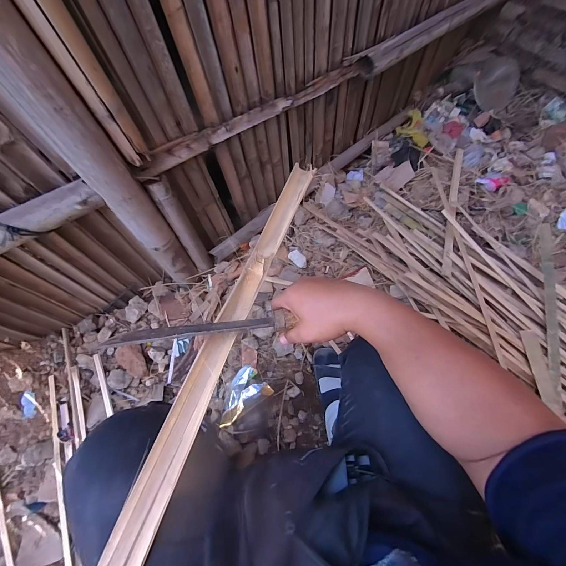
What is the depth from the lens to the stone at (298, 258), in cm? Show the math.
Opposite edges: (290, 251), (306, 267)
Real span across the view ≈ 6.8 cm
Apparent span = √((306 − 290)² + (267 − 251)²) = 23 px
Focal length ≈ 280 px
Depth = focal length × real span / apparent span = 280 × 6.8 / 23 = 82.8 cm
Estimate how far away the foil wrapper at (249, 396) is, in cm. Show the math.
Opposite edges: (219, 426), (270, 386)
Real span across the view ≈ 16.1 cm
Apparent span = √((270 − 219)² + (426 − 386)²) = 65 px
Depth = focal length × real span / apparent span = 280 × 16.1 / 65 = 69.4 cm
